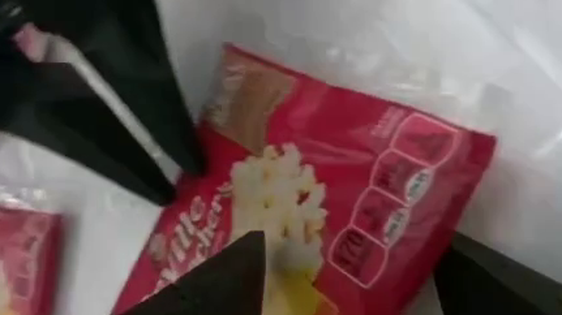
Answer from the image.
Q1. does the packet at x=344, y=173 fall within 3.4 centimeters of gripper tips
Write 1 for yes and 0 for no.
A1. 1

